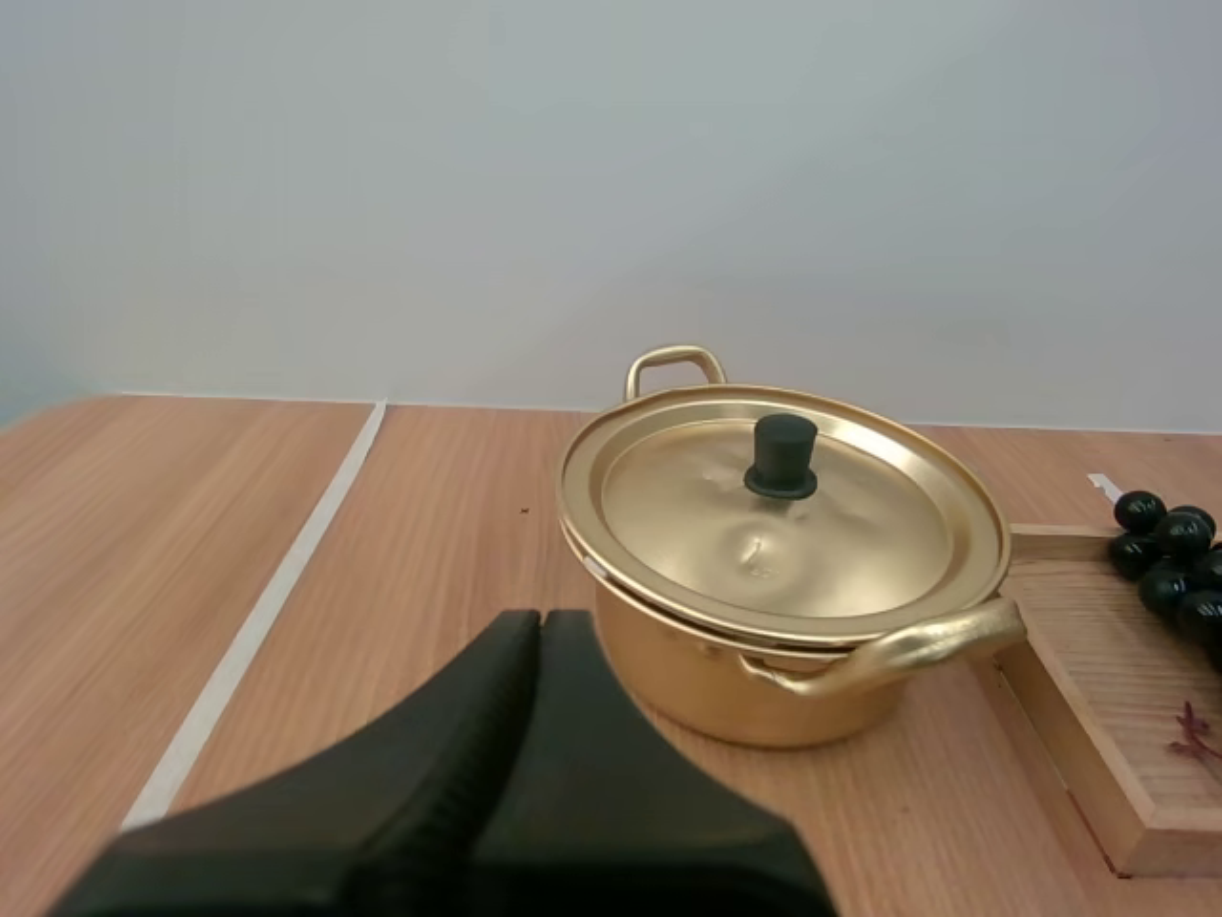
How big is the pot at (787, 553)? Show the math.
Physical span ≈ 15.6 cm
Edges: (559, 485), (992, 651)
Span in pixels = √((992 - 559)² + (651 - 485)²) = 464 px
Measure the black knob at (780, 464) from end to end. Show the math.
Physical span ≈ 3.1 cm
Edges: (780, 415), (780, 497)
Span in pixels = 497 - 415 = 82 px
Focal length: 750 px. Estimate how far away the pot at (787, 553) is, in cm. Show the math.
Depth = focal length × physical span / span in pixels = 750 × 15.6 / 464 = 25.2 cm
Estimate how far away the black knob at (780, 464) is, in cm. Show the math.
Depth = focal length × physical span / span in pixels = 750 × 3.1 / 82 = 28.4 cm
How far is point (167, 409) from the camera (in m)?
0.478
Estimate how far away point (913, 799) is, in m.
0.256
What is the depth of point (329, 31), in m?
0.384
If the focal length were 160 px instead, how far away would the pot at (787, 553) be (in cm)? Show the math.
Depth = focal length × physical span / span in pixels = 160 × 15.6 / 464 = 5.4 cm
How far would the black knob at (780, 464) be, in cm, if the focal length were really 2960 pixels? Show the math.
Depth = focal length × physical span / span in pixels = 2960 × 3.1 / 82 = 111.9 cm
